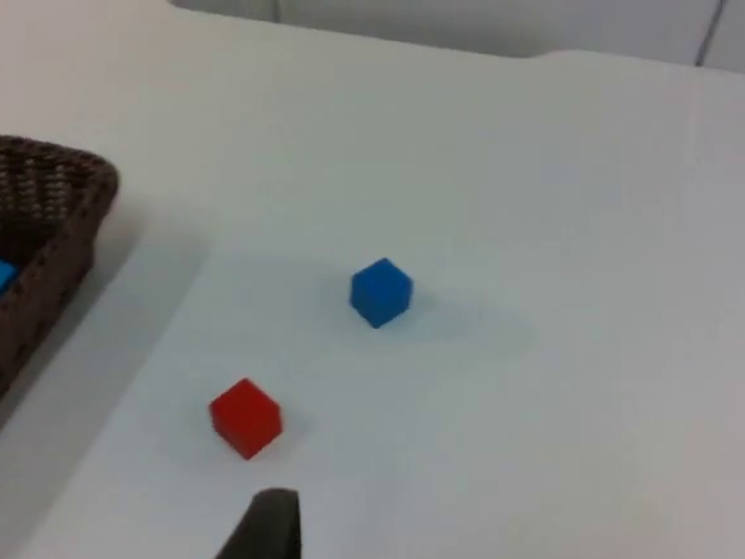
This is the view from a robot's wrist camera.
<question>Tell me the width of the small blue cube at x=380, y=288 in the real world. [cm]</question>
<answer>3.9 cm</answer>
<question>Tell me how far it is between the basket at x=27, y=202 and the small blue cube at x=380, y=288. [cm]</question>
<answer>25.5 cm</answer>
